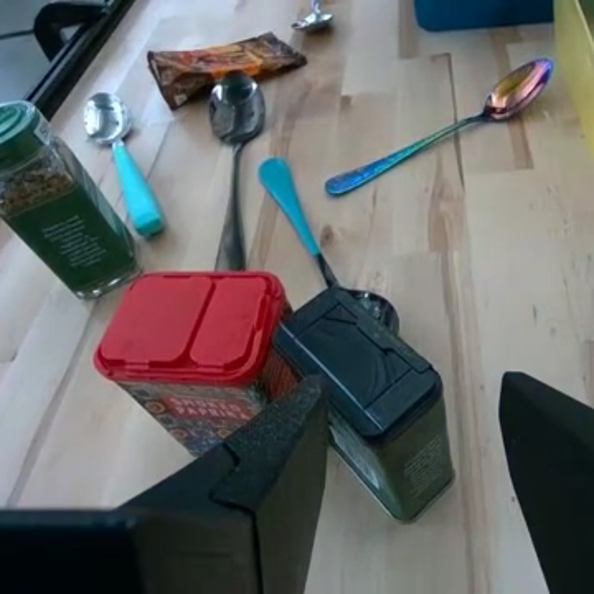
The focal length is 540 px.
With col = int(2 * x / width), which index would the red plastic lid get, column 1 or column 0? column 0
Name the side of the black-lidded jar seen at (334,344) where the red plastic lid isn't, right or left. right
